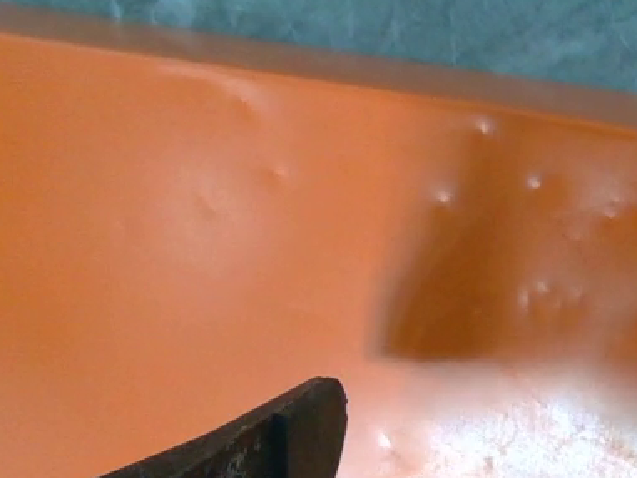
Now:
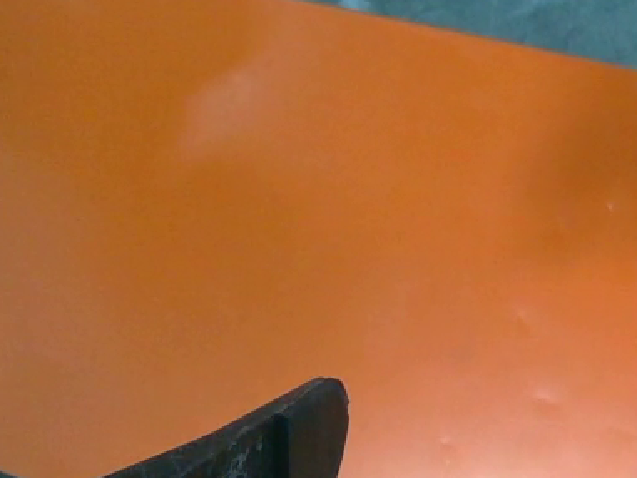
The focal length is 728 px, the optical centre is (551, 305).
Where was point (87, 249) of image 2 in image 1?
out of view
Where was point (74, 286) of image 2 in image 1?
out of view
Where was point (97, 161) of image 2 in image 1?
out of view
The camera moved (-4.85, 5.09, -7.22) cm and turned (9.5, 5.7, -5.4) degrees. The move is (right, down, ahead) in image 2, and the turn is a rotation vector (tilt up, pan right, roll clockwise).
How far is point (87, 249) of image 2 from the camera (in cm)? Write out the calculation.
Match in image 1: out of view, so can't triangulate
Depth by eye ≈ 26.4 cm
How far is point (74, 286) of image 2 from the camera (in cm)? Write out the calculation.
Match in image 1: out of view, so can't triangulate
Depth by eye ≈ 26.7 cm
